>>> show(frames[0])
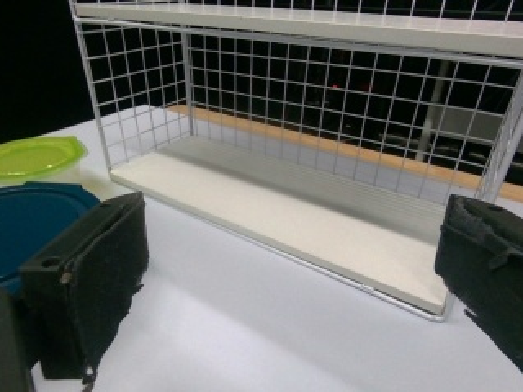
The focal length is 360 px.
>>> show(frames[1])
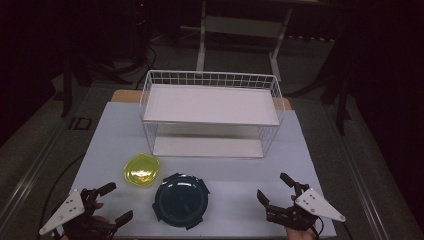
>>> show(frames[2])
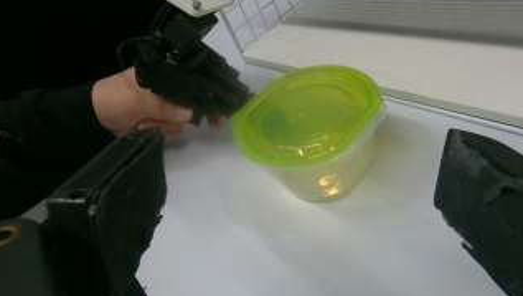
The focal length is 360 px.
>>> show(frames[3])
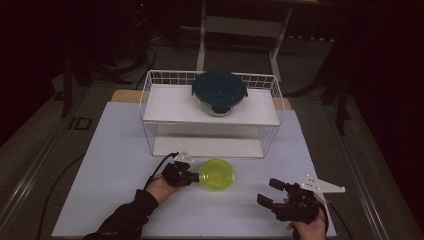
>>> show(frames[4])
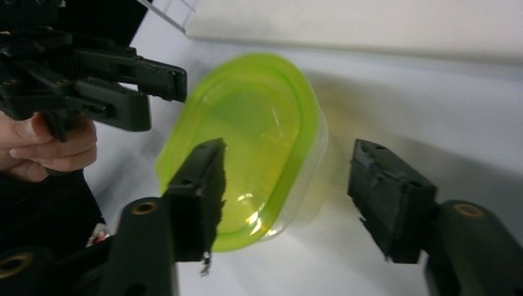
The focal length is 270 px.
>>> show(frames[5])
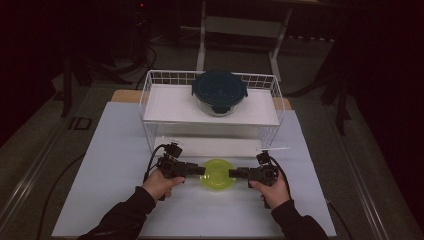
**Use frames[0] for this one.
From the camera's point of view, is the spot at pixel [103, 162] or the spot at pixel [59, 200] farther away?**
the spot at pixel [103, 162]

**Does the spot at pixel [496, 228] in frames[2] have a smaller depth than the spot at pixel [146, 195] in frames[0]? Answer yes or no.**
yes

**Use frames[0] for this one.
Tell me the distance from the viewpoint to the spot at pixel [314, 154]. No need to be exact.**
0.54 m

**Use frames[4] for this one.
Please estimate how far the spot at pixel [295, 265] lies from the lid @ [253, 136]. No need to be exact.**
0.08 m

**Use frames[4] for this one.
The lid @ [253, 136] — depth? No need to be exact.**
0.14 m

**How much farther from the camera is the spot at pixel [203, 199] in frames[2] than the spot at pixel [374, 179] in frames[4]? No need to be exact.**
0.24 m

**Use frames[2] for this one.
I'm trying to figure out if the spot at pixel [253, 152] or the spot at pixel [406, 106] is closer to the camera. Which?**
the spot at pixel [253, 152]

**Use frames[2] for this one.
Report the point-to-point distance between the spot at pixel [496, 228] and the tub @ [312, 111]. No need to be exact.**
0.19 m

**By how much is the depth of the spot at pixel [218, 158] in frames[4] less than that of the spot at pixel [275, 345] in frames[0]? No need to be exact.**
0.16 m

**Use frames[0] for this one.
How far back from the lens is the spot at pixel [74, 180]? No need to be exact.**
0.38 m

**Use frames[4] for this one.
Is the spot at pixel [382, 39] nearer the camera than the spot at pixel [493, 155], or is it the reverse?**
the spot at pixel [493, 155]

